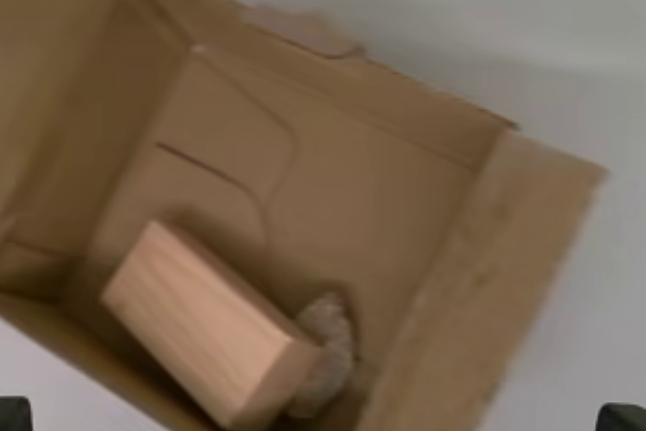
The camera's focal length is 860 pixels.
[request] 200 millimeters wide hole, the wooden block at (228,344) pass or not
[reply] Yes.
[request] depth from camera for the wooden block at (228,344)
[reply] 44.7 centimeters or so.
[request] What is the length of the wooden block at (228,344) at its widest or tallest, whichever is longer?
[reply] It's 12.8 centimeters long.
